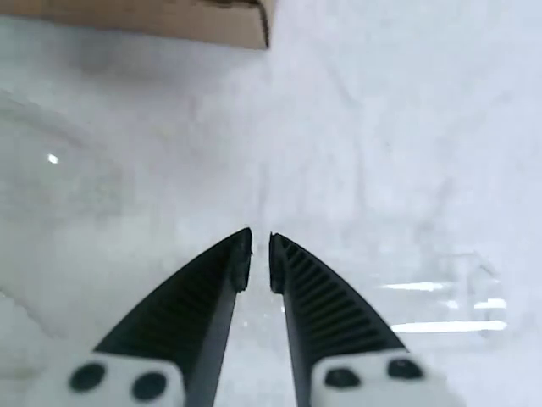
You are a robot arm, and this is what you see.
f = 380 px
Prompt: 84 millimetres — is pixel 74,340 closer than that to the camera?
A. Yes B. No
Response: B

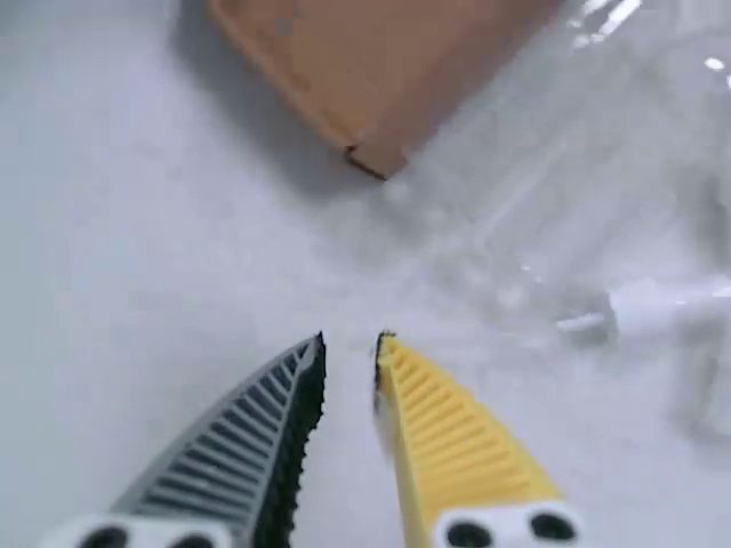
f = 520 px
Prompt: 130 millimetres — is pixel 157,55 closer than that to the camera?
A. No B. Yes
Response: A

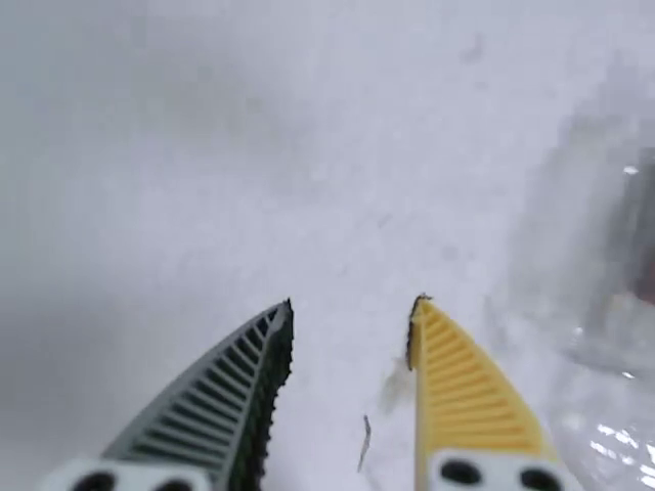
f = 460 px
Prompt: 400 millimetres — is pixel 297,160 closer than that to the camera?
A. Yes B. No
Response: A

